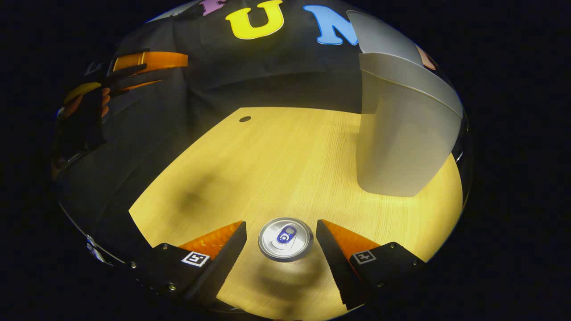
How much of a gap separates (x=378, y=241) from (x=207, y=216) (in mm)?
352

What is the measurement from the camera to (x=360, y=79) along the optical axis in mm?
409

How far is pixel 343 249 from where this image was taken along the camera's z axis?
0.08 m

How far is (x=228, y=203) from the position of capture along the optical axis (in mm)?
285

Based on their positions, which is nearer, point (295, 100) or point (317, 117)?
point (317, 117)

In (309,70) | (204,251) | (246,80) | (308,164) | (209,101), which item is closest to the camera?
(204,251)

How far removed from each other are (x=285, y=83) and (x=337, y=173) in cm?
50.6

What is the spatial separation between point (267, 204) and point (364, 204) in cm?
19.9

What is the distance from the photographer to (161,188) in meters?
0.34

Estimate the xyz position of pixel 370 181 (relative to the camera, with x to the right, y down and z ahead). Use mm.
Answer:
(178, 39, 244)

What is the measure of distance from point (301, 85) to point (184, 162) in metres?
0.58

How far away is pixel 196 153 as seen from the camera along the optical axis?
43.2 centimetres

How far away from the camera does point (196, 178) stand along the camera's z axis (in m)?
0.35

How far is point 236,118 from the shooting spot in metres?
0.57

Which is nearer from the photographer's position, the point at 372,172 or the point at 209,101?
the point at 372,172

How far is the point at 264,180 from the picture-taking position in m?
0.32

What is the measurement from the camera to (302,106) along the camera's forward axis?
0.61 meters

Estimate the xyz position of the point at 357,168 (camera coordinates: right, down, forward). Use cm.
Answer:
(17.8, 1.0, 30.2)

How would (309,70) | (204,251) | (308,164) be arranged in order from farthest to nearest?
1. (309,70)
2. (308,164)
3. (204,251)

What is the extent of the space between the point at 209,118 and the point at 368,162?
969mm

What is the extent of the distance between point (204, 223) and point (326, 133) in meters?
0.43

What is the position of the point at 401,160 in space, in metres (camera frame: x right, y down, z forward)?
(0.192, -0.007, 0.170)

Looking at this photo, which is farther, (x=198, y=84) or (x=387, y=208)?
(x=198, y=84)
